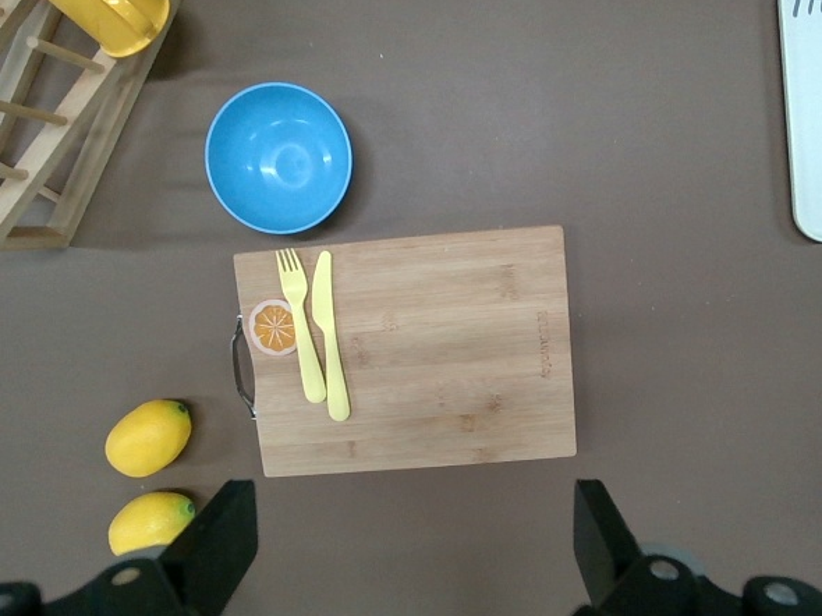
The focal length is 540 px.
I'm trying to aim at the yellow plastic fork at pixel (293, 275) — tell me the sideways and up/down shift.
Approximately 14.6cm left and 4.2cm up.

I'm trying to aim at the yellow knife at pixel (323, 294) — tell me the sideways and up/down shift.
Approximately 11.7cm left and 2.2cm up.

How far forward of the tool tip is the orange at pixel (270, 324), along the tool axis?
Estimated 38.0cm.

